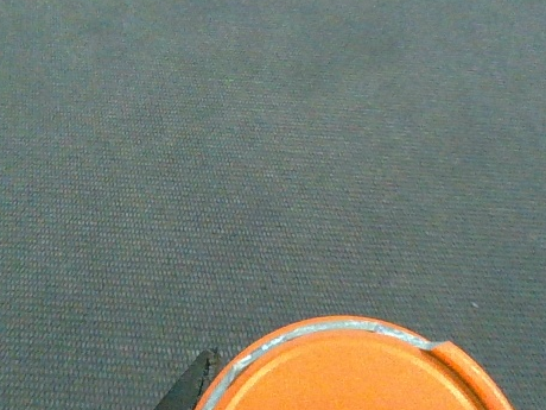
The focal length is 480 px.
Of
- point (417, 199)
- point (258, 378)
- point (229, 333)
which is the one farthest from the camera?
point (417, 199)

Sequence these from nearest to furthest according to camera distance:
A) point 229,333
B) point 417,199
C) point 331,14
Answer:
1. point 229,333
2. point 417,199
3. point 331,14

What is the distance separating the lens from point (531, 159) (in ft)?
0.69

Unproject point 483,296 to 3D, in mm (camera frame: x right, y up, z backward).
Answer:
(76, -33, -170)

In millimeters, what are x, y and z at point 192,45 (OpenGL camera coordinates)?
(-42, 83, -252)

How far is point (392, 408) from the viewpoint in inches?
2.52

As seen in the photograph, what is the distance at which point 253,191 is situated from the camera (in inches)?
7.69

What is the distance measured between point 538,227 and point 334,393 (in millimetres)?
158

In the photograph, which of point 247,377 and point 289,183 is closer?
point 247,377

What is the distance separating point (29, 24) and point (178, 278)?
0.18m

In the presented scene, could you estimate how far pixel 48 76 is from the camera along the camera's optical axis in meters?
0.23

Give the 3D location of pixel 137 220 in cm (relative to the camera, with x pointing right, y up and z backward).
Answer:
(-5.3, -0.6, -18.6)

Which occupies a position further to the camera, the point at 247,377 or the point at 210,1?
the point at 210,1

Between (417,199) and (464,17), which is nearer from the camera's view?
(417,199)

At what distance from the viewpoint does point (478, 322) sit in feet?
0.54

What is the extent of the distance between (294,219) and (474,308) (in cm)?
7.3

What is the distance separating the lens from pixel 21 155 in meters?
0.20

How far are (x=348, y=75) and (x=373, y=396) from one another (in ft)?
0.66

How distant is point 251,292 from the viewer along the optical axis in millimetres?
168

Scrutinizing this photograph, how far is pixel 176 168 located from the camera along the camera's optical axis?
0.663ft

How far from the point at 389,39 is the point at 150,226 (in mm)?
166

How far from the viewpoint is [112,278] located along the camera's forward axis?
0.17 m

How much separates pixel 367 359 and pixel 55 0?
0.28m
